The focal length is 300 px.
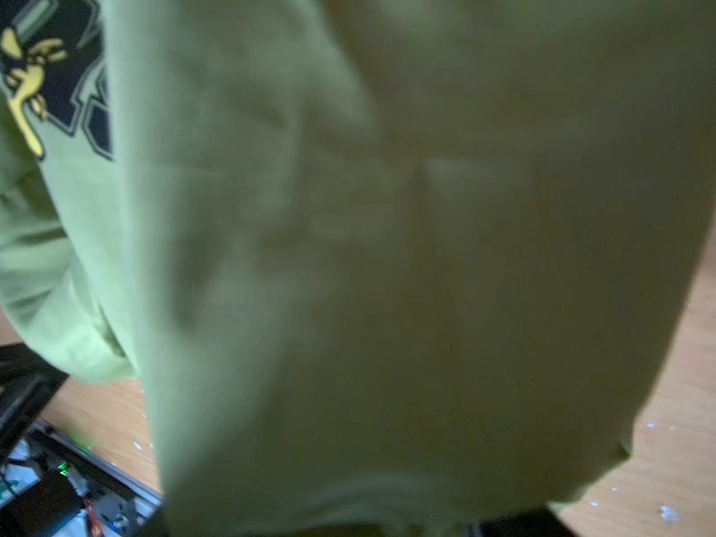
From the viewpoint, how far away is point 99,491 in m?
0.35

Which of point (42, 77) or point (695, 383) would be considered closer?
point (42, 77)

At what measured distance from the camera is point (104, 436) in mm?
338

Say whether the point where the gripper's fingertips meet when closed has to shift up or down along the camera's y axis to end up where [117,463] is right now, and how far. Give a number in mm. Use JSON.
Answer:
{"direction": "down", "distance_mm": 168}

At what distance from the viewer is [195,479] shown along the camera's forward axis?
7.2 cm

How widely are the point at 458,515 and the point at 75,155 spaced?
0.556 feet

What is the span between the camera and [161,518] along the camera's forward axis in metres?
0.06

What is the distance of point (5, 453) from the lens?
5.21 inches

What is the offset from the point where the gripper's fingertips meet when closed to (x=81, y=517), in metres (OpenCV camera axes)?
(-0.348, 0.248, 0.272)

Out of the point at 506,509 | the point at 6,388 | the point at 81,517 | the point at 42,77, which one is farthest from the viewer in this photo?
the point at 81,517

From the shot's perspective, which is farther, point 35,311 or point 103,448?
point 103,448

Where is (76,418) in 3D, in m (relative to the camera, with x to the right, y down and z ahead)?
(-0.348, 0.173, 0.353)

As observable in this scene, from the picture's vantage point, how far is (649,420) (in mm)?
153

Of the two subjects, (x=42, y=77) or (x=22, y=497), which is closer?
(x=42, y=77)

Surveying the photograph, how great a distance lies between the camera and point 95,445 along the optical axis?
1.151 feet

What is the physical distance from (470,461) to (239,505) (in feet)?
0.20

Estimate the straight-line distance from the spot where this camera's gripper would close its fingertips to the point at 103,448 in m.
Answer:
0.42

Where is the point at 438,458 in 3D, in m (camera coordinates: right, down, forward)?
(0.020, 0.045, 0.077)

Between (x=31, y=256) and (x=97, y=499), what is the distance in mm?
374

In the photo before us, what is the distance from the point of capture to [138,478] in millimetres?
336

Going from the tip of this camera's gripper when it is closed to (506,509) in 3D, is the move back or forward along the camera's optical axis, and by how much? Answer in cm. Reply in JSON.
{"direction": "back", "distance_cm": 2.9}

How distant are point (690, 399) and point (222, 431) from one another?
0.20 meters

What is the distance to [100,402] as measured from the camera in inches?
12.75

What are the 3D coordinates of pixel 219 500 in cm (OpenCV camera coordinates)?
(-3.5, 5.5, 7.4)

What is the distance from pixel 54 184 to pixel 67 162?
0.046ft

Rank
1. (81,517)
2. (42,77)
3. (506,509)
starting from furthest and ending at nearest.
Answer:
(81,517) → (42,77) → (506,509)
